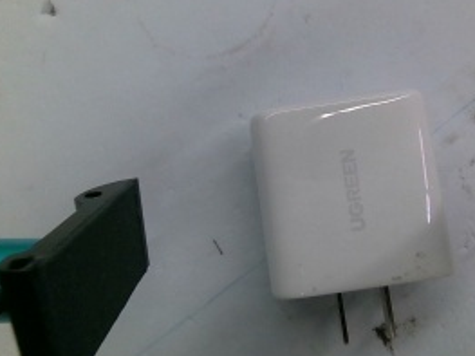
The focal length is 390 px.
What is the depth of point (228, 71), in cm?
13.1
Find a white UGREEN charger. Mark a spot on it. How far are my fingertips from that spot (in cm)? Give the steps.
Where the fingertips would meet: pixel (317, 217), depth ≈ 11.4 cm
White UGREEN charger: pixel (356, 232), depth ≈ 9.9 cm
Forward = object depth - fingertip depth = 9.9 - 11.4 = -1.5 cm
Right of the fingertips ≈ 0.9 cm
Down from the fingertips ≈ 0.3 cm
Total distance = sqrt(forward^2 + right^2 + down^2) = sqrt((-1.5)^2 + 0.9^2 + 0.3^2) = 1.8 cm
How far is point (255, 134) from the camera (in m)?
0.102
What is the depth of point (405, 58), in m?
0.130
